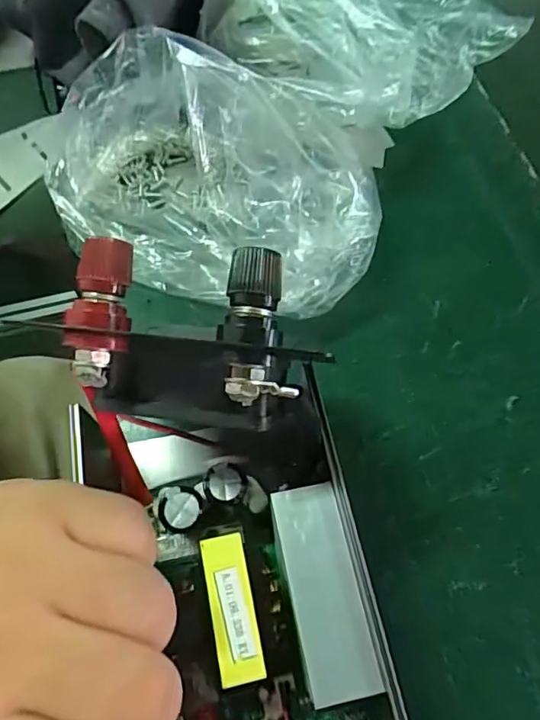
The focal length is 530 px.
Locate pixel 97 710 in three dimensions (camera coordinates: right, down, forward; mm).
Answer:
(-45, 90, 136)

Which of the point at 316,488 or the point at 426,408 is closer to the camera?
the point at 316,488

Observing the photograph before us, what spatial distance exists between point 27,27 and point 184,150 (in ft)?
0.412

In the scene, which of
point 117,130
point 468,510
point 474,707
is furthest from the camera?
point 117,130

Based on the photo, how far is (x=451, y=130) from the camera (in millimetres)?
351

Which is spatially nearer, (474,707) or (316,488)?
(316,488)

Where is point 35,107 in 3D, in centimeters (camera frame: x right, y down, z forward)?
(-14.8, -15.9, 33.4)

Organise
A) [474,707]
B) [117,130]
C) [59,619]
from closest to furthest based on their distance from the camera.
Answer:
1. [59,619]
2. [474,707]
3. [117,130]

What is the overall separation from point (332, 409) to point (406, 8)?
0.311 meters

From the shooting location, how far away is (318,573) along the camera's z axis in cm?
18.5

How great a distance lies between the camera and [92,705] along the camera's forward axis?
0.137m

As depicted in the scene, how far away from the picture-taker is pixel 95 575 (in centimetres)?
15.6

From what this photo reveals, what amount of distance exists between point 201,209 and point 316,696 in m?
0.251

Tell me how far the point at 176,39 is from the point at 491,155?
0.689 feet

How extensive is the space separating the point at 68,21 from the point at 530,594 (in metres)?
0.407

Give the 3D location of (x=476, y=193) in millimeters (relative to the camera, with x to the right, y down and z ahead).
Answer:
(129, -105, 331)

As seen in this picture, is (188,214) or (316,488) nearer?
(316,488)

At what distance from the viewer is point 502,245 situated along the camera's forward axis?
31.8 cm

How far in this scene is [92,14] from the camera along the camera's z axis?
279 mm

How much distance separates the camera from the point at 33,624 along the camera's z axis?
14.6cm

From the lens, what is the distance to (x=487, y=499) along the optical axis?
9.97 inches

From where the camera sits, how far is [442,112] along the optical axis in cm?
35.3

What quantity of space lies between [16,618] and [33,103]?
12.35 inches
